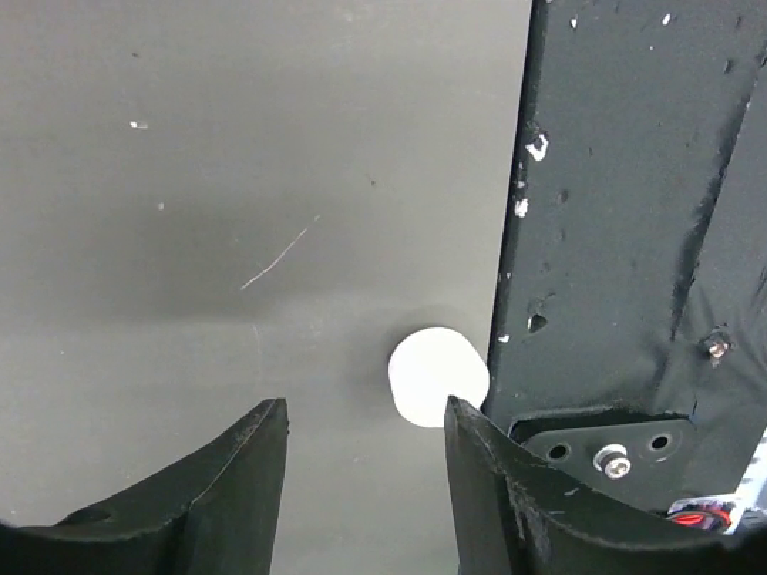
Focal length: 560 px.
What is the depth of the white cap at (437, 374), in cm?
17.9
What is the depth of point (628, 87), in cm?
14.9
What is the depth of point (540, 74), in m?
0.146
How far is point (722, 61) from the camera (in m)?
0.147
